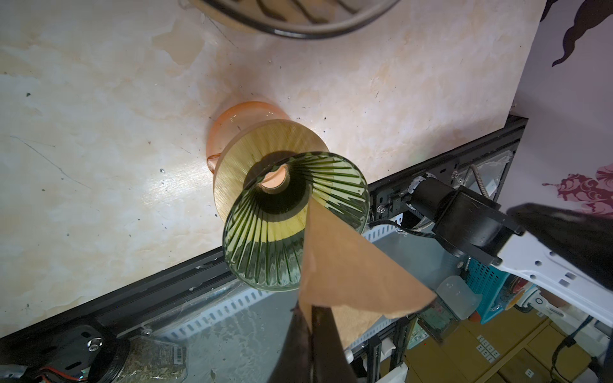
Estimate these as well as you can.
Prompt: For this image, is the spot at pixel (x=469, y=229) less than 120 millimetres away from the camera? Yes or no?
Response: no

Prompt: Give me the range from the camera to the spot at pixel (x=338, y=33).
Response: Looks like 239 millimetres.

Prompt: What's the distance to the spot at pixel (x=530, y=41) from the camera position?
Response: The spot at pixel (x=530, y=41) sits about 377 millimetres away.

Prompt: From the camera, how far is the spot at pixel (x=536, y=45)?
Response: 430 millimetres, roughly.

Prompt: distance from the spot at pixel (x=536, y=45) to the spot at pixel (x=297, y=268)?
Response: 624 millimetres or so.

